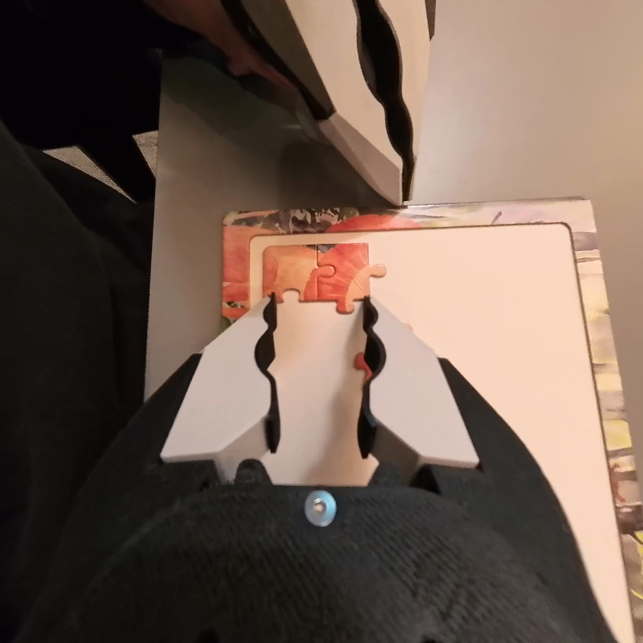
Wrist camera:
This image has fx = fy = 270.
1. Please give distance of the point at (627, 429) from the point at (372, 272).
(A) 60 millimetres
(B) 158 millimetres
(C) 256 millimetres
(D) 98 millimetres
B
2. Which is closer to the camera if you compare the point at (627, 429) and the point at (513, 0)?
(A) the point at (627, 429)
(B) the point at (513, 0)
A
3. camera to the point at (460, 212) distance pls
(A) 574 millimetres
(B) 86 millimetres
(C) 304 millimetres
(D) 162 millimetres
D
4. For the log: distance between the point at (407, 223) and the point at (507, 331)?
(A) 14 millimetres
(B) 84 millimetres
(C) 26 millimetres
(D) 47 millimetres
B
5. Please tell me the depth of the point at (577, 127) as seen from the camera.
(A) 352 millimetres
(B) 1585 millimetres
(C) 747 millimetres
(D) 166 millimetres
D
